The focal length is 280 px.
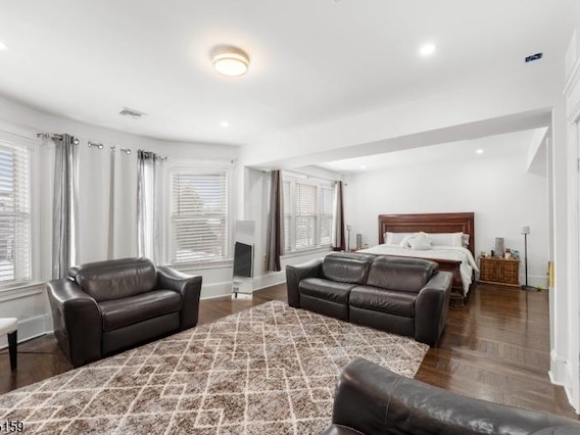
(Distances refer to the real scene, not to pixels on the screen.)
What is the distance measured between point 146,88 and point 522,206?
6.85 metres

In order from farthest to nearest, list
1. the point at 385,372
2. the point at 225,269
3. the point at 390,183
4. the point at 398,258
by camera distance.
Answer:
the point at 390,183 → the point at 225,269 → the point at 398,258 → the point at 385,372

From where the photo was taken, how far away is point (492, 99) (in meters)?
2.58

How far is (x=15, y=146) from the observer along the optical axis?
3237mm

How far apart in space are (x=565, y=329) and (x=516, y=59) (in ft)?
7.37

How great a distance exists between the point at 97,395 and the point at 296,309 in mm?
2485

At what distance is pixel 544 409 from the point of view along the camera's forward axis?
6.45ft

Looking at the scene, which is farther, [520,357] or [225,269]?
[225,269]

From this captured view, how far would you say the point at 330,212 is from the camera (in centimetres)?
748

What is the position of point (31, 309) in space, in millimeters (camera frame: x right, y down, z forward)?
(-3042, 1088, 3363)

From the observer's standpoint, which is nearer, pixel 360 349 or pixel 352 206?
pixel 360 349

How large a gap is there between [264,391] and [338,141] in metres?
2.92

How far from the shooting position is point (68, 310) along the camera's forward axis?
2.56m

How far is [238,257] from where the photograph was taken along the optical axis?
490 centimetres

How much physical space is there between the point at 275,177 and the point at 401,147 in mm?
2564

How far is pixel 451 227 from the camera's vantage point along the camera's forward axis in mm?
6260

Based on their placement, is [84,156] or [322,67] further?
[84,156]

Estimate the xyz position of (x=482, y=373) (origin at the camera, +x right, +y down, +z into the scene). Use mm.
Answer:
(1709, 1380, 2439)

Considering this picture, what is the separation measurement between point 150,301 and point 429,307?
3015 millimetres

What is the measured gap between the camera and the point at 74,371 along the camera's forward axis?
251cm

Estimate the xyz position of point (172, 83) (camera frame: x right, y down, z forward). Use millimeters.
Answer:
(-1138, -1300, 2734)

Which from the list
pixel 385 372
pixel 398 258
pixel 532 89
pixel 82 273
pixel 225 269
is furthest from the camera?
pixel 225 269

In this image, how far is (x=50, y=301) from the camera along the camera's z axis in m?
2.96
